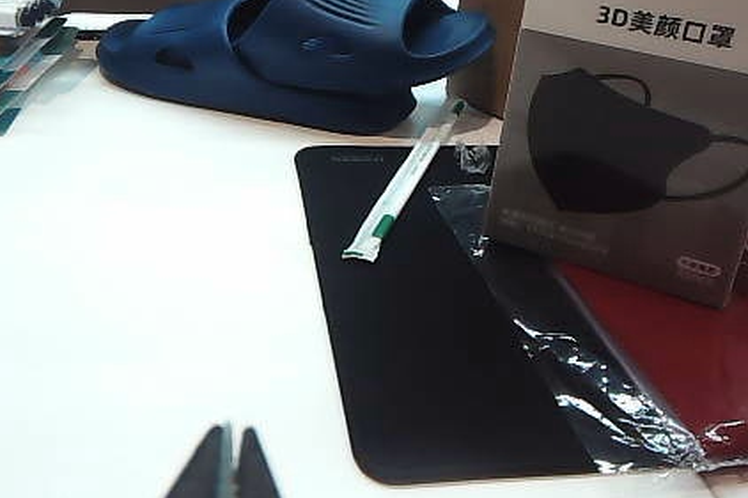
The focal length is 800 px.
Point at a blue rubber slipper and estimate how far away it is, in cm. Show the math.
Location: (342, 29)
Opposite edges: (269, 3), (449, 73)
Span in pixels = √((449 - 269)² + (73 - 3)²) = 193 px
Actual span ≈ 13.7 cm
Depth = focal length × actual span / span in pixels = 800 × 13.7 / 193 = 56.8 cm
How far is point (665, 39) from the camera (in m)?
0.36
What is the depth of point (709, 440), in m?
0.32
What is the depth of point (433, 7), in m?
0.61
